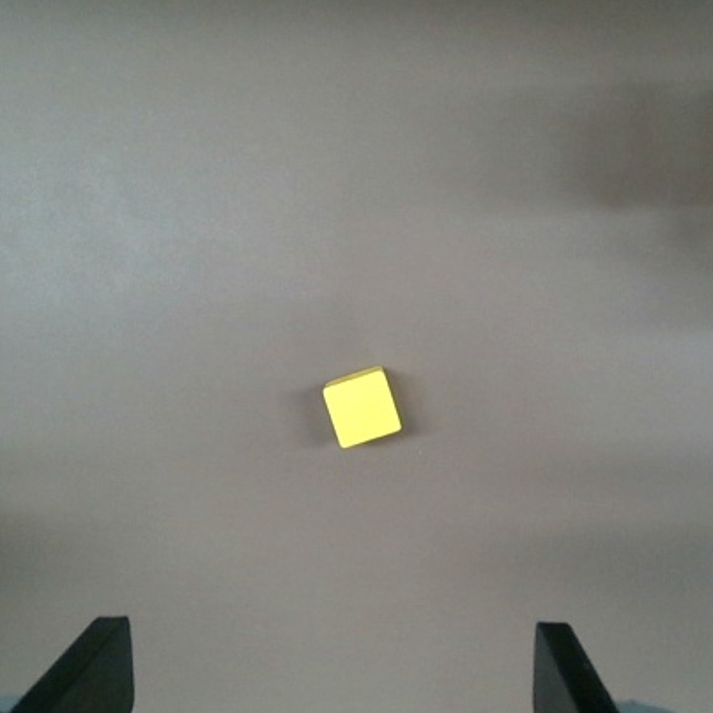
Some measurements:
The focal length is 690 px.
- the yellow block at (x=358, y=400) depth from viewpoint (metres): 0.527
